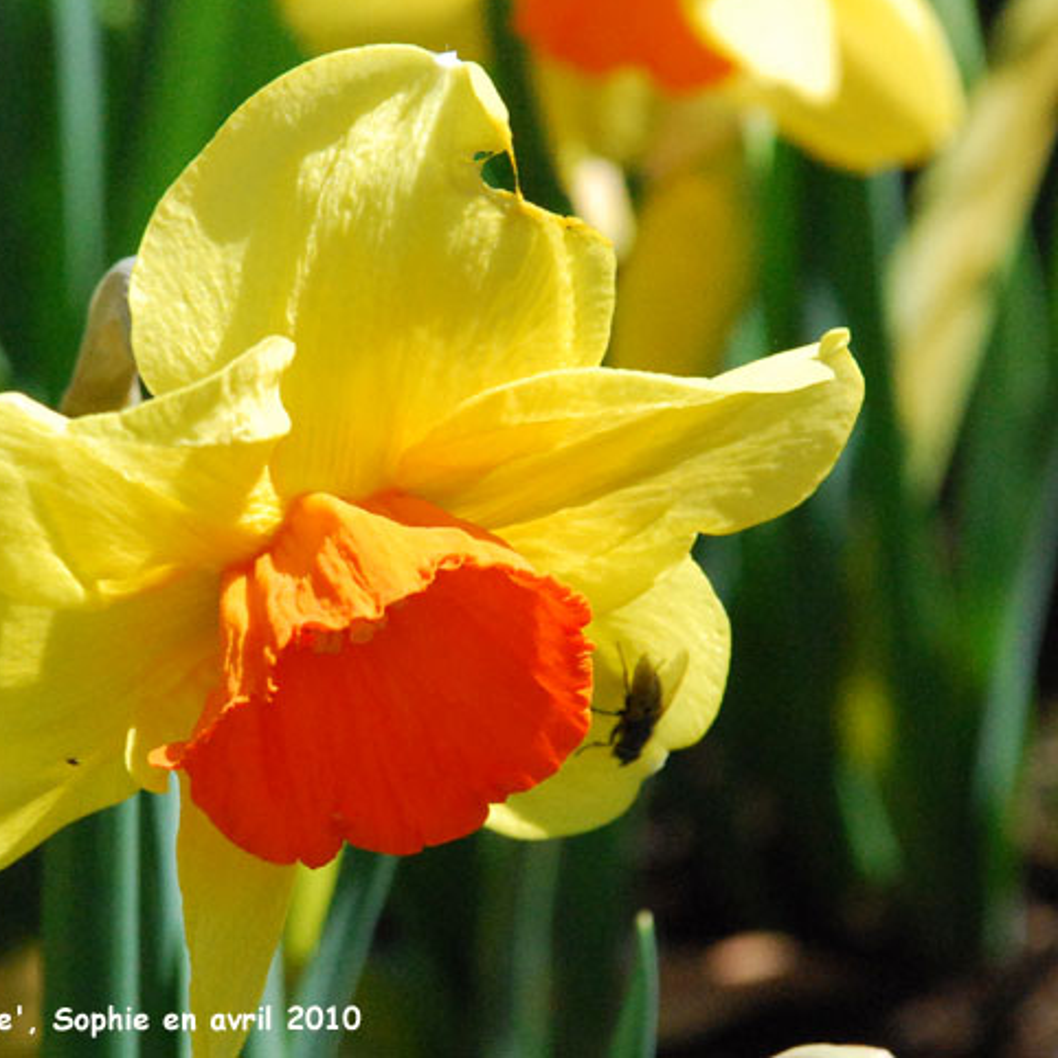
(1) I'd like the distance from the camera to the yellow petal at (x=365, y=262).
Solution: 209 mm
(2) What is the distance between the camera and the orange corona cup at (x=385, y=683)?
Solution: 212 mm
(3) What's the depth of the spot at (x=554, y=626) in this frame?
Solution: 209 mm
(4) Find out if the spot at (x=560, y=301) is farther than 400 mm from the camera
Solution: no
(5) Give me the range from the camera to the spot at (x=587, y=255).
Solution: 213 mm
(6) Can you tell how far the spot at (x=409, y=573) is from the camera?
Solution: 203 mm
